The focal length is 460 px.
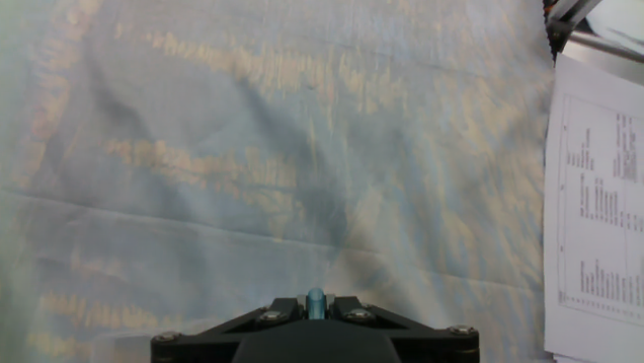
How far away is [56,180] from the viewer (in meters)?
0.372

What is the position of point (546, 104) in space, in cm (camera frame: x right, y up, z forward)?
(23.2, 7.9, 47.4)

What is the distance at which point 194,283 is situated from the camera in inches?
14.37

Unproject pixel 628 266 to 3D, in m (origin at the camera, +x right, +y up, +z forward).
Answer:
(0.290, -0.080, 0.434)

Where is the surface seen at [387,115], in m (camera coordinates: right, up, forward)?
(0.063, 0.064, 0.441)

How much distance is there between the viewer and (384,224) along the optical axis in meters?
0.406

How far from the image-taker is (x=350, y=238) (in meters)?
0.397

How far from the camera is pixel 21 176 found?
368 mm

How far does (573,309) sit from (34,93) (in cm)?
50.4

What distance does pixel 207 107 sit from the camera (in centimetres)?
41.2

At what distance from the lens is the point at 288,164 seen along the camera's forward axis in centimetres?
40.8

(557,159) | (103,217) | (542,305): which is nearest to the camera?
(103,217)

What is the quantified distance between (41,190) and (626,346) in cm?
51.6

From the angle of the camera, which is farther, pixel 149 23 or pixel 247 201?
pixel 149 23

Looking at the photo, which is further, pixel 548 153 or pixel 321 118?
pixel 548 153

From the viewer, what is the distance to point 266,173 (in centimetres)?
40.3

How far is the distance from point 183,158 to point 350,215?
0.153 meters

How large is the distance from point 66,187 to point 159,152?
2.99 inches

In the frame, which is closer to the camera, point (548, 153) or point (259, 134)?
point (259, 134)

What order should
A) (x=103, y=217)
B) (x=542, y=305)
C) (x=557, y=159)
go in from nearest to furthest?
(x=103, y=217)
(x=542, y=305)
(x=557, y=159)

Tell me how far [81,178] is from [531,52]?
1.502 feet

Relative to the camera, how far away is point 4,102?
38.4 cm

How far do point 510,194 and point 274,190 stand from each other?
8.85 inches
